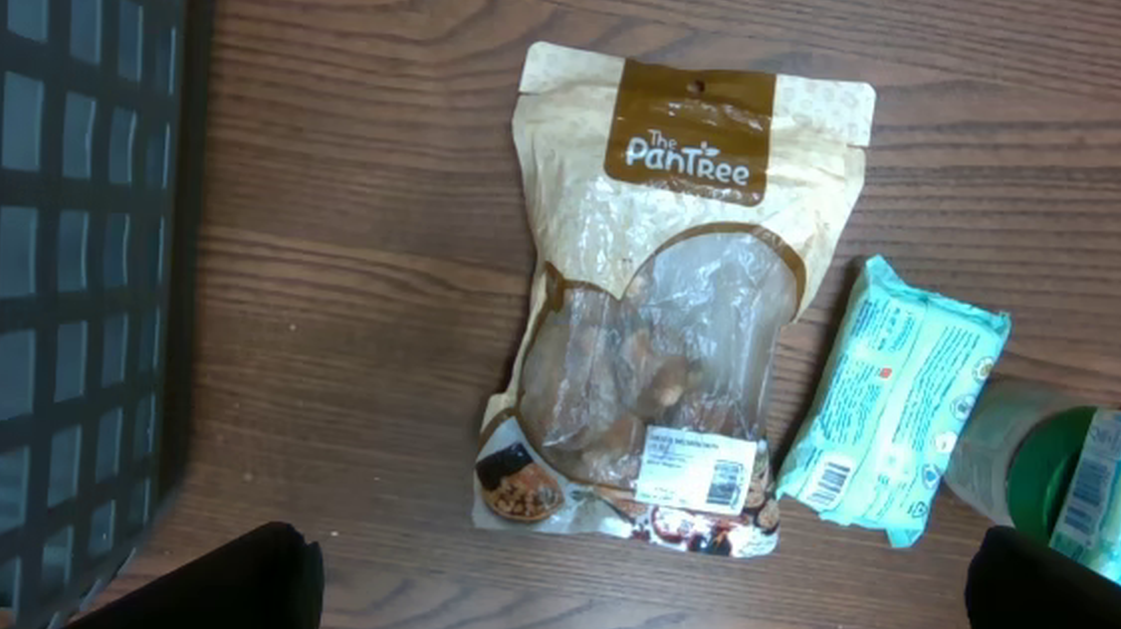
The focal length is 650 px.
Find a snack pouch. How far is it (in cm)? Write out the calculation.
Pixel: (693, 166)
Opposite edges: (639, 539), (698, 73)
Span in the image = √((698 - 639)² + (539 - 73)²) = 470 px
Actual span ≈ 21.4 cm
Depth = focal length × actual span / span in the image = 650 × 21.4 / 470 = 29.6 cm
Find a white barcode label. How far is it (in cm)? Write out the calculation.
Pixel: (697, 464)
Opposite edges: (642, 463), (749, 478)
Span in the image = √((749 - 642)² + (478 - 463)²) = 108 px
Actual span ≈ 4.8 cm
Depth = focal length × actual span / span in the image = 650 × 4.8 / 108 = 28.9 cm
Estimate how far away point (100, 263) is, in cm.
21.9
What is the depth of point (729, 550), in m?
0.308
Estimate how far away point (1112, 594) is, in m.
0.071
